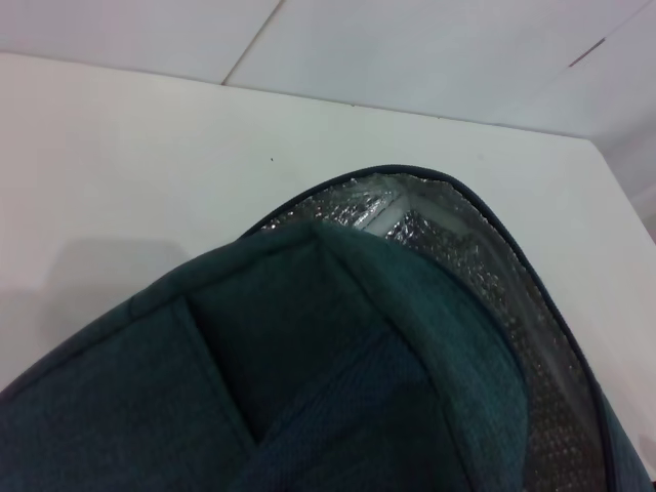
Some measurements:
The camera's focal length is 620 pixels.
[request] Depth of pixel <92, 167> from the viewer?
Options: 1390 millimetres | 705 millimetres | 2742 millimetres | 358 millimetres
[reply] 358 millimetres
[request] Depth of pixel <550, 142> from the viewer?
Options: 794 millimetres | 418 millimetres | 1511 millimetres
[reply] 794 millimetres
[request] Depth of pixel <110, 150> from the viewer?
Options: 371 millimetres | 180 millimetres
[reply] 371 millimetres
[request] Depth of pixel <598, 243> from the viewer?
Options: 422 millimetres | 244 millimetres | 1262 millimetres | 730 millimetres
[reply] 730 millimetres
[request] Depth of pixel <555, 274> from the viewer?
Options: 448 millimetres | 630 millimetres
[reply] 630 millimetres
